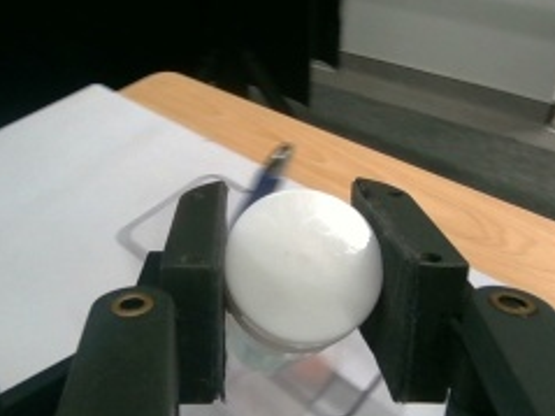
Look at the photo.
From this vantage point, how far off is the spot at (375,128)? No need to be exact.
The spot at (375,128) sits about 159 cm away.
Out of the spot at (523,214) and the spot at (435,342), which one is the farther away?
the spot at (523,214)
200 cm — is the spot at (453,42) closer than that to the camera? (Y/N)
Y
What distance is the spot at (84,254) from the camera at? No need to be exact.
It's roughly 37 cm from the lens.
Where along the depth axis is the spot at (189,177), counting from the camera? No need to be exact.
About 43 cm.
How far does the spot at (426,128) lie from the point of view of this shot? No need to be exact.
Its depth is about 158 cm.
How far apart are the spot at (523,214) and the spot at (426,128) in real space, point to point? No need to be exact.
About 124 cm.
